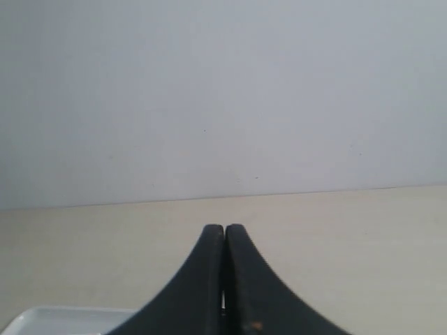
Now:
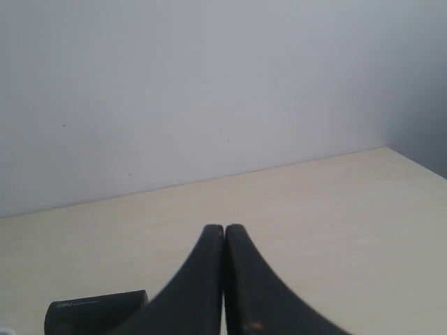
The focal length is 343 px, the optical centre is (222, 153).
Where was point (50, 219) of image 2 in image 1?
[187, 210]
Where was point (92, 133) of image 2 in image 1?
[227, 140]
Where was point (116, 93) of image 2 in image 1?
[251, 107]
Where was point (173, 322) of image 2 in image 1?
on the gripper
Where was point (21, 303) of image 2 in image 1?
hidden
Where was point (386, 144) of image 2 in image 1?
out of view
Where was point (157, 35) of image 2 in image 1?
[297, 53]
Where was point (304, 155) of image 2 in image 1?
[444, 179]
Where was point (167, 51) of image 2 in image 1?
[304, 68]
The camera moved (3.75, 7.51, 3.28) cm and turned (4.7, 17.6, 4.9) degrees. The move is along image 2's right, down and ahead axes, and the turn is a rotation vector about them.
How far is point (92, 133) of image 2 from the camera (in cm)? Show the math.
Match in image 1: (227, 140)
Lens distortion: small
Corrected for the turn = (227, 140) rotated by (-4.7, -17.6, -4.9) degrees = (119, 173)
Disparity in y = 173 - 133 = 40 px
Pixels from centre = 173 - 153 = 20 px
Depth = (focal length × move down - pixels from centre × move ahead) / disparity = (343 × 7.51 - 20 × 3.28) / 40 = (2575.93 - 65.6) / 40 = 2510.33 / 40 = 62.8 cm
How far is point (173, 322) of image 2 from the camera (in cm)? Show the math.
Match in image 1: it moves with the camera, so can't triangulate
Depth ≈ 6.4 cm
